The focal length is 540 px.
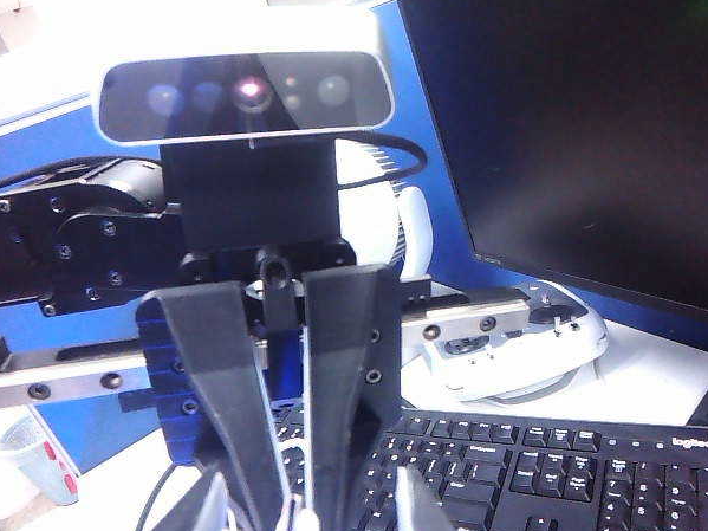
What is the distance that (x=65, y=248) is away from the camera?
232 mm

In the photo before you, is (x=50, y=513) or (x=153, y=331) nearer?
(x=153, y=331)

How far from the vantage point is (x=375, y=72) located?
0.131m

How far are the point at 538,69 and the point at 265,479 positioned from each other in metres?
0.318

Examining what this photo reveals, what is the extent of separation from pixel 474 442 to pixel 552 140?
0.255 meters

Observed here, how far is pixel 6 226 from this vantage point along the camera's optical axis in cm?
23.7

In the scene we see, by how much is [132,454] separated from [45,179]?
553 millimetres

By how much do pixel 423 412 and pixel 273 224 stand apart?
0.399 m

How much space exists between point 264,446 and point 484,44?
337 millimetres

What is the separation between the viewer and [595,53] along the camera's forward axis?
1.019 ft

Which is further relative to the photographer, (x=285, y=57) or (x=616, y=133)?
(x=616, y=133)

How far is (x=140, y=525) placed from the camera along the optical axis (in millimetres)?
575

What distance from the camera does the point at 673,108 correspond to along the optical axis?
0.947 ft

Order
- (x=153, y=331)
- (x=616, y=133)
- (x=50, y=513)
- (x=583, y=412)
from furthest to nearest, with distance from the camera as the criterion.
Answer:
(x=50, y=513)
(x=583, y=412)
(x=616, y=133)
(x=153, y=331)

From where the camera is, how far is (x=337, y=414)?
131 mm

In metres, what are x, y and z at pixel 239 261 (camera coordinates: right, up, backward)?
(-0.037, 0.001, -0.175)

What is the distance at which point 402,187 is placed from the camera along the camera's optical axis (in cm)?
69.3

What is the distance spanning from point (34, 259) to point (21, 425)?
1.771 meters

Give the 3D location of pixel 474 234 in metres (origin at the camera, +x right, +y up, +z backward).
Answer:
(0.114, 0.029, -0.508)

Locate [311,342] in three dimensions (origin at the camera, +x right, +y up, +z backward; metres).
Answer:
(-0.011, -0.021, -0.145)

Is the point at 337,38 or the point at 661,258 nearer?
the point at 337,38

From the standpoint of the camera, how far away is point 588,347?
0.492 meters

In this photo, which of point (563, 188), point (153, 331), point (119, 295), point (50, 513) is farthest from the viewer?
point (50, 513)
